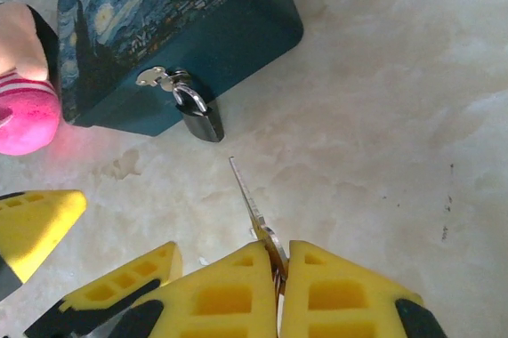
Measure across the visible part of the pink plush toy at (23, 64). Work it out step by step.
Physical span ≈ 16.7 cm
Endpoints: (23, 4), (23, 154)
Apparent span = 154 − 4 = 150 px
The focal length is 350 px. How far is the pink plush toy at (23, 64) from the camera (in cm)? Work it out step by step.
Distance = focal length × physical span / apparent span = 350 × 16.7 / 150 = 39.0 cm
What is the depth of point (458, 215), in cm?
16.9
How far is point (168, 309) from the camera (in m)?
0.06
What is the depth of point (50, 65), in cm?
40.8
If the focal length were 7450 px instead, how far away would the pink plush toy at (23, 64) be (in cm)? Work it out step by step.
Distance = focal length × physical span / apparent span = 7450 × 16.7 / 150 = 829.4 cm
